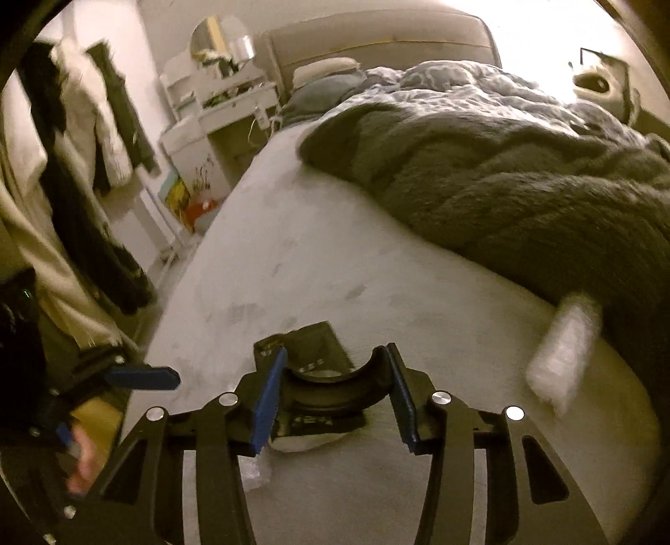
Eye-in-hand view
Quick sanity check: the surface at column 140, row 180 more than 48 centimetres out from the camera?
Yes
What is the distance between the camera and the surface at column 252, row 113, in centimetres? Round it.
118 centimetres
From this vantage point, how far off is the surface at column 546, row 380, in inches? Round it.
4 inches
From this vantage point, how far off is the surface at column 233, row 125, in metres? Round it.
1.31 metres
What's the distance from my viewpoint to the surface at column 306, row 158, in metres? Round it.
0.40 metres
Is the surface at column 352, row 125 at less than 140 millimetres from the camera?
No
